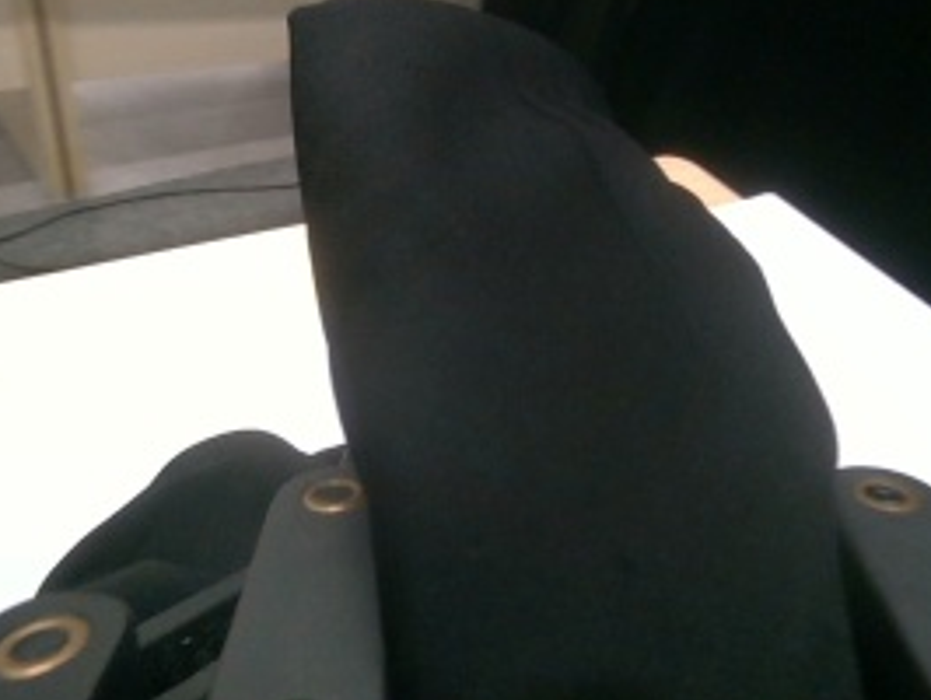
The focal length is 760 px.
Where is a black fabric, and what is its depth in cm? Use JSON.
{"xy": [589, 425], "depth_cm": 7.3}
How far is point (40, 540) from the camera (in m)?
0.295
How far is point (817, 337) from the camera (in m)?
0.509
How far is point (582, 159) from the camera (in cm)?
9.9
